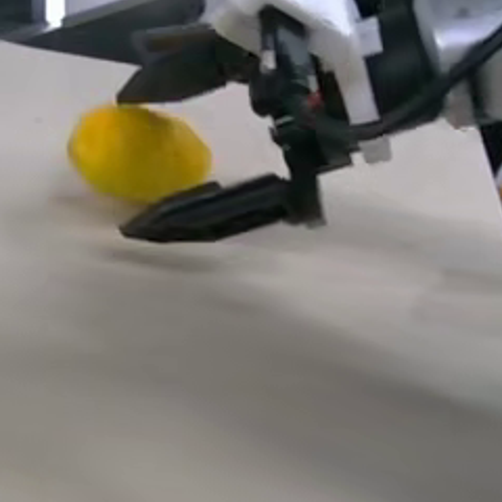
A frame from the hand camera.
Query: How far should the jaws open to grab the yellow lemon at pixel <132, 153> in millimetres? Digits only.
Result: 42
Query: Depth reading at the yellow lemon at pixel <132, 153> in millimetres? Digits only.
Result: 378
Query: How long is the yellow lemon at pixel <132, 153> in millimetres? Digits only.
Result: 66
